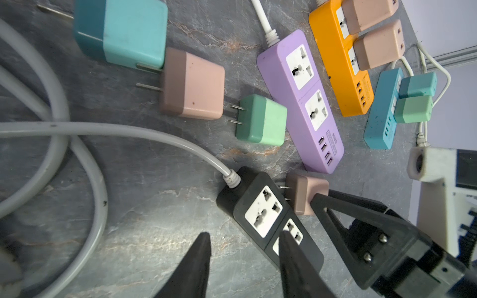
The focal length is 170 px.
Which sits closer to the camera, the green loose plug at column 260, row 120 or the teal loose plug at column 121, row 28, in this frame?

the teal loose plug

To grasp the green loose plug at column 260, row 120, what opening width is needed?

approximately 0.050 m

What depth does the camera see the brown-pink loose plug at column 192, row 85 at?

approximately 0.121 m

